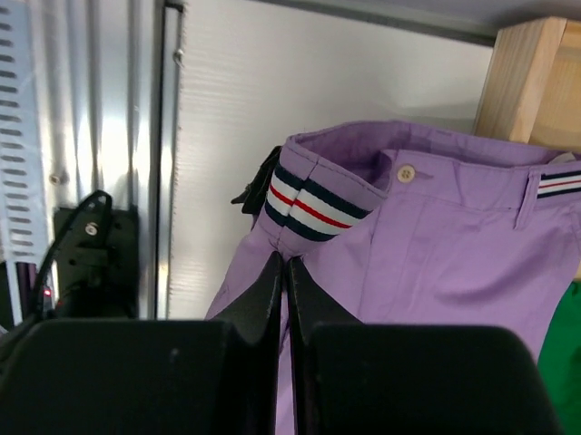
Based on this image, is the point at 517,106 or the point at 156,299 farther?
the point at 156,299

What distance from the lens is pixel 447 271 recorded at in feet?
0.968

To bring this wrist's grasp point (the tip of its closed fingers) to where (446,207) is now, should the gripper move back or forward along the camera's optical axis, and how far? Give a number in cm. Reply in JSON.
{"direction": "forward", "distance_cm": 12.9}

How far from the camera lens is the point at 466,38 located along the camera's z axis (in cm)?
30.0

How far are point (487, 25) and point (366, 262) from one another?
0.232m

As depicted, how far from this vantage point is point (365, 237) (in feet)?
0.891

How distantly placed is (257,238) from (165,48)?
0.218 meters

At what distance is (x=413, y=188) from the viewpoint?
0.271 meters

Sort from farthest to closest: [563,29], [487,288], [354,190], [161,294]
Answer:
[161,294] → [487,288] → [563,29] → [354,190]

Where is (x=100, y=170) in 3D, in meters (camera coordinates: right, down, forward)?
(-0.163, -0.042, 0.303)

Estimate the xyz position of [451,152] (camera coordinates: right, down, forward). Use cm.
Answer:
(12.5, -5.2, 27.7)

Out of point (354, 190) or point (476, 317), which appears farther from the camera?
point (476, 317)

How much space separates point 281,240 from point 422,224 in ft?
0.575

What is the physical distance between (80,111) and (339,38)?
21.7cm

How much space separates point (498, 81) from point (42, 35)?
36.0 cm

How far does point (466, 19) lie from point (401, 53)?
65mm

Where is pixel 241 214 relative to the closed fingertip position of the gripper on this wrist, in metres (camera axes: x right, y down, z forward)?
(-0.043, -0.023, 0.177)

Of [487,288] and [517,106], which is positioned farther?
[487,288]

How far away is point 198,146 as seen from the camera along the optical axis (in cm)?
30.3

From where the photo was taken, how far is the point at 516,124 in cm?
26.9

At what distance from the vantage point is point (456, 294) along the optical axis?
0.300 metres

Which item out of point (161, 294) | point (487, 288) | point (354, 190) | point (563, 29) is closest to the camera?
point (354, 190)

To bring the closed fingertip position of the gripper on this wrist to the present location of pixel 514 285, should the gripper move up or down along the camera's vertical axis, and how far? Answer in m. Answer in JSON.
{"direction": "down", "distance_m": 0.037}

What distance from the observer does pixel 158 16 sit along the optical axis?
0.898 ft

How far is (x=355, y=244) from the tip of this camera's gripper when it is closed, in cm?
12.6

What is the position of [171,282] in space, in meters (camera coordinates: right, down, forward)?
(-0.116, 0.061, 0.344)

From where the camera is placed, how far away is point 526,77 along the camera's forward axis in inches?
10.21
